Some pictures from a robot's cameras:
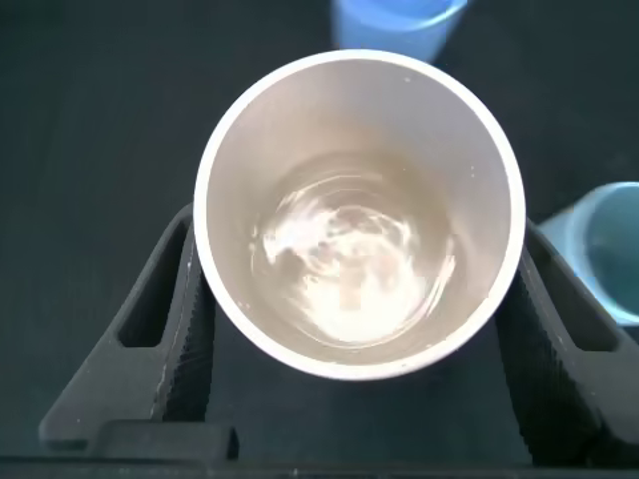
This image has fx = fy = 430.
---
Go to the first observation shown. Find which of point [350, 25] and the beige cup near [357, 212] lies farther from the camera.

point [350, 25]

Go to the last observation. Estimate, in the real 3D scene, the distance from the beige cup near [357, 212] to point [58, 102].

32.2 cm

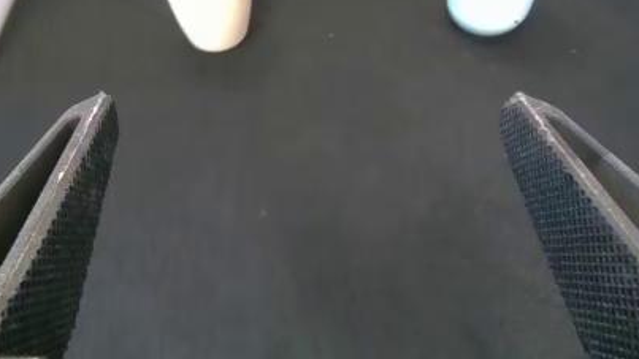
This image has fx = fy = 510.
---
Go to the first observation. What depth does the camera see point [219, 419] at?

28.1 cm

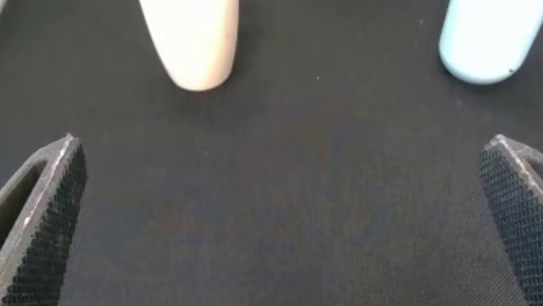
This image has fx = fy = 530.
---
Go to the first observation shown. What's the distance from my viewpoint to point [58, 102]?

34.4 cm

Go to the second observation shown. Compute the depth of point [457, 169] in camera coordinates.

36.0 cm

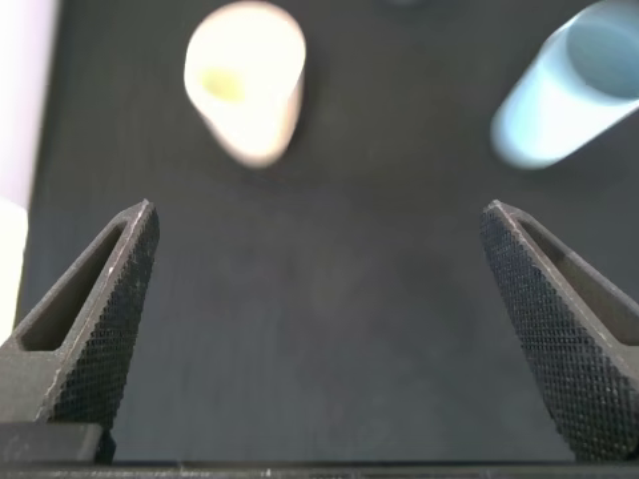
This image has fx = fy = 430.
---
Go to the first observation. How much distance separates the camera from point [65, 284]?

30.4 cm

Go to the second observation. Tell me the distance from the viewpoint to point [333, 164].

36.1 cm

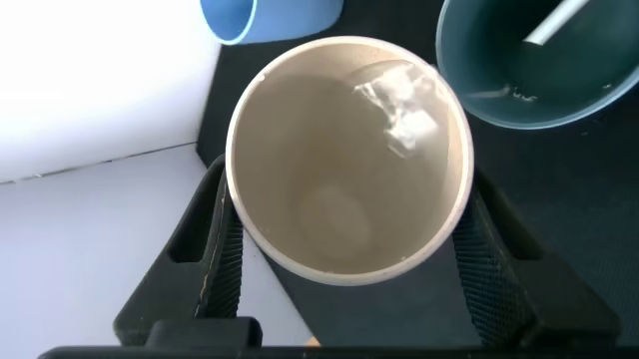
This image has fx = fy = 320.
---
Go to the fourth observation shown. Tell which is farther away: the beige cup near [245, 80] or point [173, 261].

point [173, 261]

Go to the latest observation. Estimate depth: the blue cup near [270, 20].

22.5 cm

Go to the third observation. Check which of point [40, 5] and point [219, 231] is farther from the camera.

point [40, 5]

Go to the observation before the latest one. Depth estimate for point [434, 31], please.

40.5 cm

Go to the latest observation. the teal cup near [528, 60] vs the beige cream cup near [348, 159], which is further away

the teal cup

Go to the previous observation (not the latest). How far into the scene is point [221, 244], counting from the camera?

35.4 cm

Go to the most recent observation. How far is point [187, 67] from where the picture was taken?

43.5 cm

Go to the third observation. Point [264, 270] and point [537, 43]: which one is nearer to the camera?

point [264, 270]

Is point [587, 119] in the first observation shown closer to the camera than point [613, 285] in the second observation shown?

no

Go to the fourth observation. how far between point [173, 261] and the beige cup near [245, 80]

15.7 cm

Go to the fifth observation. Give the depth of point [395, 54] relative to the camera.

9.6 cm

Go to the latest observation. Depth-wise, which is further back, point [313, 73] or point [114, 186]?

point [114, 186]

